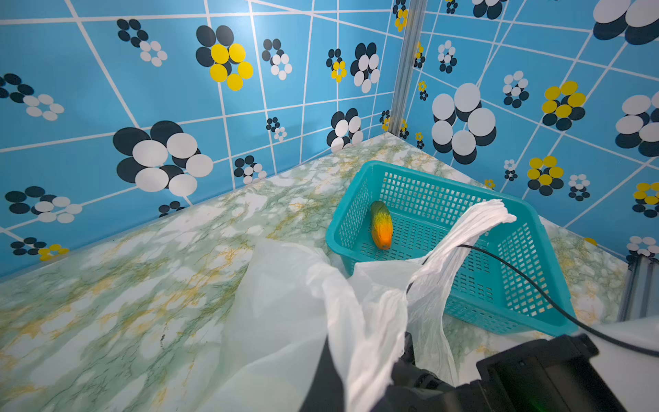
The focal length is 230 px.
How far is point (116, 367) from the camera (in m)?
0.31
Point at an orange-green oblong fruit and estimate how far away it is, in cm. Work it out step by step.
Pixel: (381, 216)
Edges: (382, 202), (382, 249)
Size in pixels = 249 − 202 = 47 px
True size ≈ 10.3 cm
Depth = focal length × true size / size in pixels = 230 × 10.3 / 47 = 50.4 cm
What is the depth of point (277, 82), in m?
0.56
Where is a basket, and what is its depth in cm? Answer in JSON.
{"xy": [381, 181], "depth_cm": 53.9}
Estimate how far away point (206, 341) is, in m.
0.34
